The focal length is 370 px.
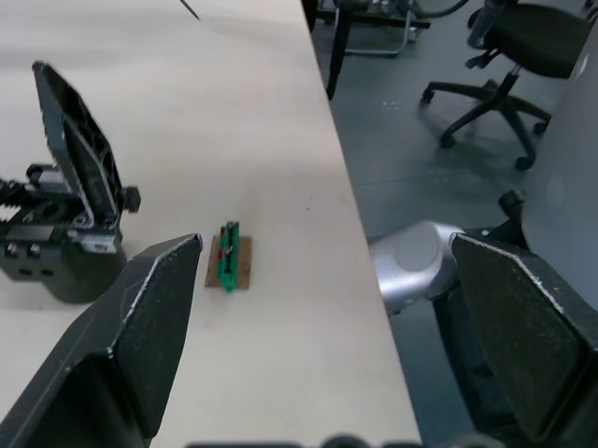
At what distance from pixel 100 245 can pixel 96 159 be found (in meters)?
0.048

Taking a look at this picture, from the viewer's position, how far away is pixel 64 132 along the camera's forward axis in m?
0.146

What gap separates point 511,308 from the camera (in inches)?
2.86

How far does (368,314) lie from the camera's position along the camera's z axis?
0.237 m

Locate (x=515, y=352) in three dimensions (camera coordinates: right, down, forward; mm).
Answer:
(44, 26, 71)

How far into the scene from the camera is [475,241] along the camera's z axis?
0.290 feet

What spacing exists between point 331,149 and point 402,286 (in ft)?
0.617

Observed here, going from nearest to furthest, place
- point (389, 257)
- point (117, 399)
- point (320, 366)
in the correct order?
point (117, 399) → point (320, 366) → point (389, 257)

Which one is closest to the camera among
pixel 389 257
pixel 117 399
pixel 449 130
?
pixel 117 399

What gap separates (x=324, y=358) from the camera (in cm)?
21.6

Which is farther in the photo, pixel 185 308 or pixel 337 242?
pixel 337 242

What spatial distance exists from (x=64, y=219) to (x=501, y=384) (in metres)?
0.202

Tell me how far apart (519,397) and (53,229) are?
0.200 meters

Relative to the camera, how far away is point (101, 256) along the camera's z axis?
0.672 feet

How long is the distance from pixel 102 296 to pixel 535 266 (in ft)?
0.274

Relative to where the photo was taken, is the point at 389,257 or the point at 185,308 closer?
the point at 185,308

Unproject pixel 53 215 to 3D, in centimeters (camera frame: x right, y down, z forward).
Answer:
(-12.6, -0.5, 19.0)

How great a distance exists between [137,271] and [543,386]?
7.9 centimetres

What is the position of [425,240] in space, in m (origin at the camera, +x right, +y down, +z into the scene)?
(0.150, 0.019, 0.413)

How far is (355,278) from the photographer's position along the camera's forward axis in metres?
0.252

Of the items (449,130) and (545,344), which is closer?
(545,344)

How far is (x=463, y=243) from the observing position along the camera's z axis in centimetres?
9.2

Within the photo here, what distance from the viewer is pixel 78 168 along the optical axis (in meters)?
0.159
